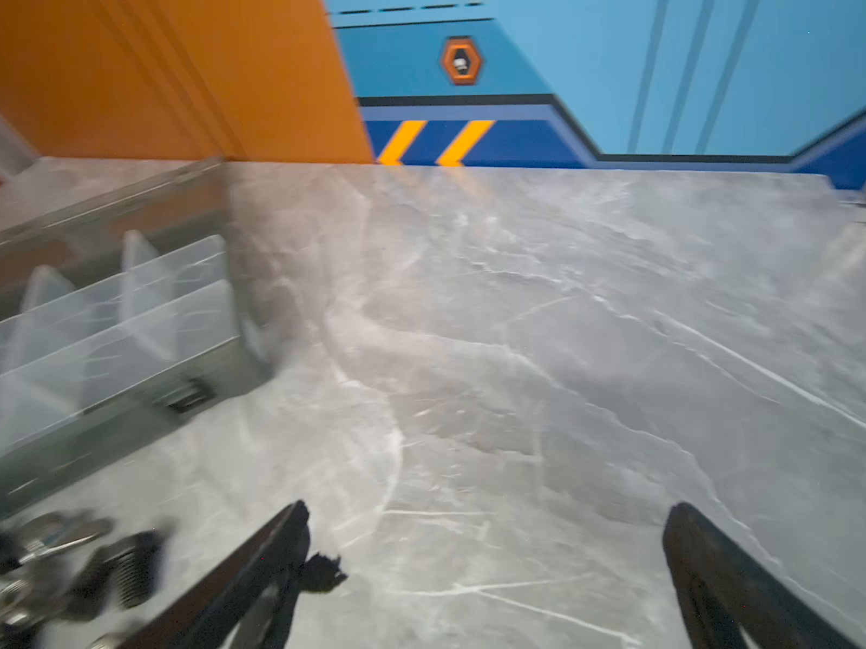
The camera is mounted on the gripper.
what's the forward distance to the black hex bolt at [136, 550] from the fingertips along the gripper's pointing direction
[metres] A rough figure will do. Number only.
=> 0.07
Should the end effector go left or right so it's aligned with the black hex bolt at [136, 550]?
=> left
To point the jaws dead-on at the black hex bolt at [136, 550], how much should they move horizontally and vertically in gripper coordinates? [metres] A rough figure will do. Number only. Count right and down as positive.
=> [-0.21, 0.13]
